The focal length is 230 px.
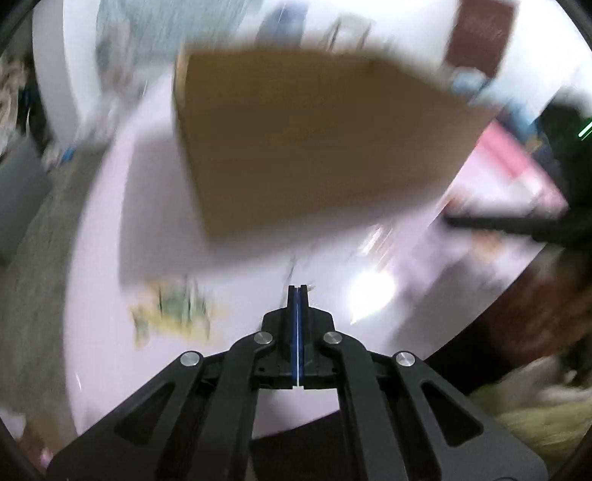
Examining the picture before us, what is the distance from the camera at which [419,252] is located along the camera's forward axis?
0.594 ft

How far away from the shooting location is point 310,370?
0.226 ft

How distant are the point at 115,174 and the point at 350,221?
10.03 inches

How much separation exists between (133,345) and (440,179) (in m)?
0.327

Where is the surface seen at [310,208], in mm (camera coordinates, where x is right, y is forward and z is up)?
(11, 173, 24)

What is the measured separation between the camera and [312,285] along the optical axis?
0.507ft

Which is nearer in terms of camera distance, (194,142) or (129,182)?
(194,142)

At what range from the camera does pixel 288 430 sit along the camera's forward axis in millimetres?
99

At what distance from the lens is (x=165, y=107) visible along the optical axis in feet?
0.970

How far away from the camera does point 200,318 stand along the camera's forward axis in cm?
13.2

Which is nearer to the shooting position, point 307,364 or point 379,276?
point 307,364

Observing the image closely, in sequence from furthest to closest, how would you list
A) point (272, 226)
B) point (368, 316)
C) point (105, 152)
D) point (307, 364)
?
1. point (105, 152)
2. point (272, 226)
3. point (368, 316)
4. point (307, 364)

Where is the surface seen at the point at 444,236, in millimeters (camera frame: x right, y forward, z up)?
(147, 196, 3)

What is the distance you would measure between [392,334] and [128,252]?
0.204m

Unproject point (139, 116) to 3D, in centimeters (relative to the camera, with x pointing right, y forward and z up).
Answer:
(-25.6, 27.6, 20.0)

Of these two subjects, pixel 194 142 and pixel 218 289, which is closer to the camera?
pixel 194 142

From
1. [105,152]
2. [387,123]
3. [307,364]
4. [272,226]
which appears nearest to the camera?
[307,364]

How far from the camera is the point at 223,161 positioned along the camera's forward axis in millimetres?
108

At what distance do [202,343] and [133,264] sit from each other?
8.1 centimetres

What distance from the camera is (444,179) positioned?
0.235 m

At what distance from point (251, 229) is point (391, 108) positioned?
0.406 ft

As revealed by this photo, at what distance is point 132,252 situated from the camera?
0.488 feet

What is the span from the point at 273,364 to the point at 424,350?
121mm
